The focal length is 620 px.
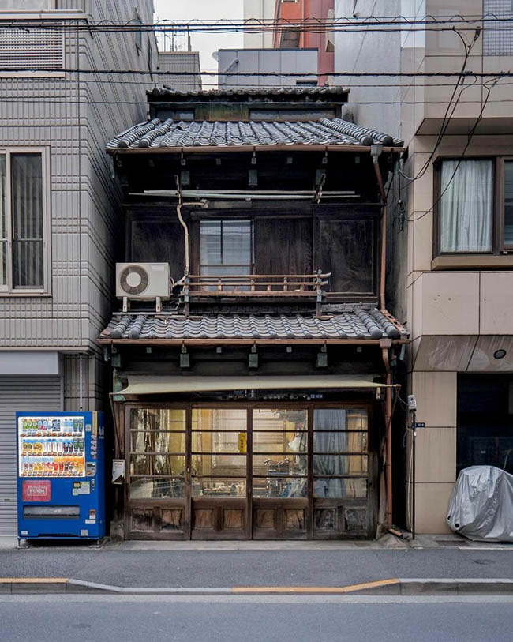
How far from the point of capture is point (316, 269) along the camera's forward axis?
1277 cm

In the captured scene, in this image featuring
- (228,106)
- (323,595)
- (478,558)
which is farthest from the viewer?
(228,106)

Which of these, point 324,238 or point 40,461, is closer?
point 40,461

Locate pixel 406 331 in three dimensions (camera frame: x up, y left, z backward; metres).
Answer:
(-0.19, -2.84, -11.67)

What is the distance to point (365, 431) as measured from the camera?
464 inches

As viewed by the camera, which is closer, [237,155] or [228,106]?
[237,155]

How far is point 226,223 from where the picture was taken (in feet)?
42.5

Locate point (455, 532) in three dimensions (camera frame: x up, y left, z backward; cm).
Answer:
(-384, -362, -1123)

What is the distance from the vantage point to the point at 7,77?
1130cm

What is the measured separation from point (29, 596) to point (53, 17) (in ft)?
31.9

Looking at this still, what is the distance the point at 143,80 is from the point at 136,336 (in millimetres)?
9922

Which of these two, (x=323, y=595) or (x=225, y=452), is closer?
(x=323, y=595)

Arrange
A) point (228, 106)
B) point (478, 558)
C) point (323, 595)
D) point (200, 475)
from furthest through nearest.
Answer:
point (228, 106) → point (200, 475) → point (478, 558) → point (323, 595)

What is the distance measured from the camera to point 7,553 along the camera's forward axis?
1022 centimetres

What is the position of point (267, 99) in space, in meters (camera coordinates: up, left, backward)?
(5.87, -0.30, -16.41)

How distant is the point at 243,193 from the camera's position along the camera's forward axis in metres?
12.6

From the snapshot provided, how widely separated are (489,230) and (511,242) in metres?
0.45

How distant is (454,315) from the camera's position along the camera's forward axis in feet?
36.3

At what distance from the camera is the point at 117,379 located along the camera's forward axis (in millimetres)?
11578

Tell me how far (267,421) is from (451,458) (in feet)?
11.4

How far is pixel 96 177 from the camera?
1202 cm

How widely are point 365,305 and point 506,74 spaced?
4855mm

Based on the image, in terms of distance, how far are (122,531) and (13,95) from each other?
8.23 meters
